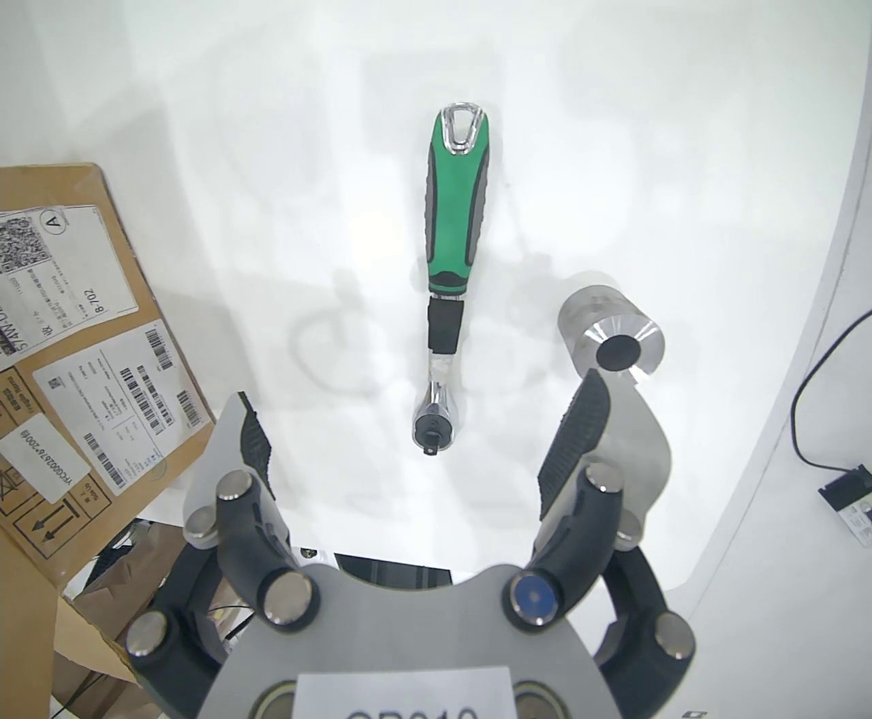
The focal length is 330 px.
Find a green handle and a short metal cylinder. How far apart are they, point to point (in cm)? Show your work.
Green handle: at (458, 161), depth ≈ 14.6 cm
Short metal cylinder: at (607, 333), depth ≈ 14.6 cm
Gap across the image ≈ 10.3 cm
Depth gap = 14.6 - 14.6 = 0.0 cm
Distance = √(gap across the image² + depth gap²) = √(10.3² + 0.0²) = 10.3 cm
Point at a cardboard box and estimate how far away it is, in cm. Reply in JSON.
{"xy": [104, 415], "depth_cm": 21.7}
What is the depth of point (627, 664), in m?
0.062
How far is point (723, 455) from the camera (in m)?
0.213
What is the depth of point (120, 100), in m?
0.191
